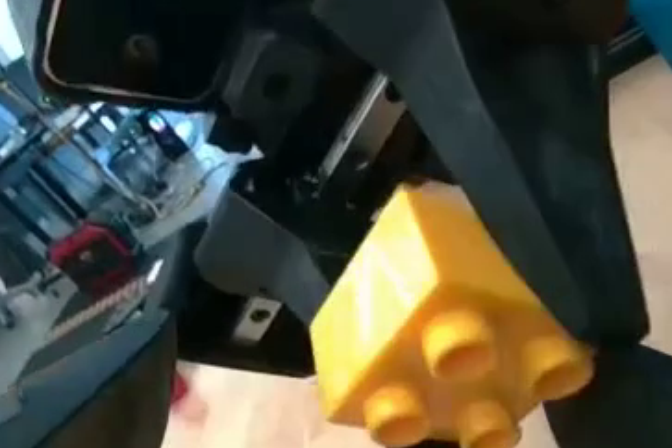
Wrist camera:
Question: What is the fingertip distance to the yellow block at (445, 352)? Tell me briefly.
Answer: The Euclidean distance from the gripper fingertips to the yellow block at (445, 352) is 0.038 meters.

